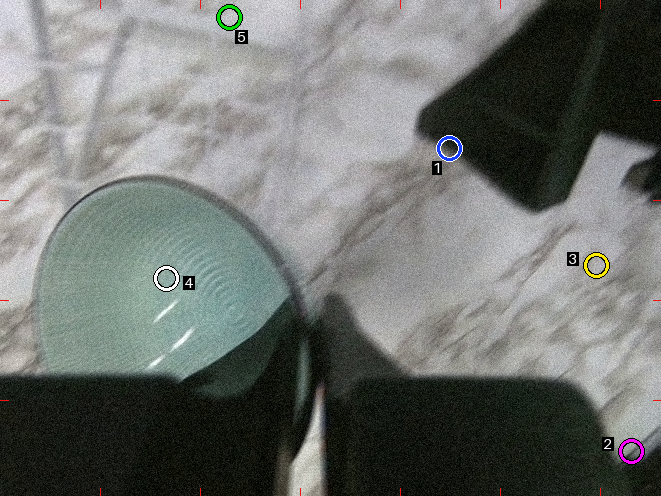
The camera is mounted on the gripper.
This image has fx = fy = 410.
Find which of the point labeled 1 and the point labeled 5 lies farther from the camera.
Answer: point labeled 5
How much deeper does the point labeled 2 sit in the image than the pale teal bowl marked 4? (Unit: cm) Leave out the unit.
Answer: 21.0
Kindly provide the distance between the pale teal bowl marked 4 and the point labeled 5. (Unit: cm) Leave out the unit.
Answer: 29.9
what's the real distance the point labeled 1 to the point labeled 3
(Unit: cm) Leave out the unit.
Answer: 30.8
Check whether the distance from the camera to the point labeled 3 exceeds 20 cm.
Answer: Yep.
